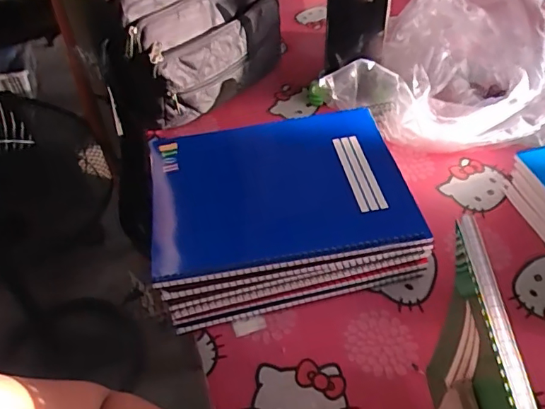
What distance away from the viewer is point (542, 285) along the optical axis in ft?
1.574

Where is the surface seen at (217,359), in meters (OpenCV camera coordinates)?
(-0.050, 0.141, 0.451)

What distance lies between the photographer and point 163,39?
620 millimetres

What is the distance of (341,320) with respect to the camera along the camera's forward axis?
1.536 ft

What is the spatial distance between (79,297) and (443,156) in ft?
4.259

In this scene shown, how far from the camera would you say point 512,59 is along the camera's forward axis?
668mm

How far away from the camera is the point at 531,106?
0.619 meters

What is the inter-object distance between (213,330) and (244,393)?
0.233 feet

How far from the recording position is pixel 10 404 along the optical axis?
262 millimetres

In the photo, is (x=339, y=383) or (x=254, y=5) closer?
(x=339, y=383)

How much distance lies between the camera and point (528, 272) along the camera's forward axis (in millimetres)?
490

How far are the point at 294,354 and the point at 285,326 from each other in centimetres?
3.0

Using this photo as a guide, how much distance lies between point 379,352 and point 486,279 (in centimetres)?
21.9

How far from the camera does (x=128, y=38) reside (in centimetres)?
61.2

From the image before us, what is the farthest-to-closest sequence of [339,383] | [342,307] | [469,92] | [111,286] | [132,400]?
[111,286] → [469,92] → [342,307] → [339,383] → [132,400]

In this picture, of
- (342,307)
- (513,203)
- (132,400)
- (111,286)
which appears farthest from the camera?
(111,286)

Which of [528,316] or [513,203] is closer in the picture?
[528,316]

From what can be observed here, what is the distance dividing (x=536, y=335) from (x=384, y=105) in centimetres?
30.3

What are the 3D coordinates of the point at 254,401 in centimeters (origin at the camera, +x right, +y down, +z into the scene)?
(-1.5, 16.8, 42.1)

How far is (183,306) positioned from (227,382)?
3.02 inches

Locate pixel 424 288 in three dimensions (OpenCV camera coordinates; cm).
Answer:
(15.1, 8.3, 49.0)

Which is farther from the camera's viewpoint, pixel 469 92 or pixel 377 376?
pixel 469 92

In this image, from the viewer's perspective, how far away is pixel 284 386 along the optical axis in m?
0.430
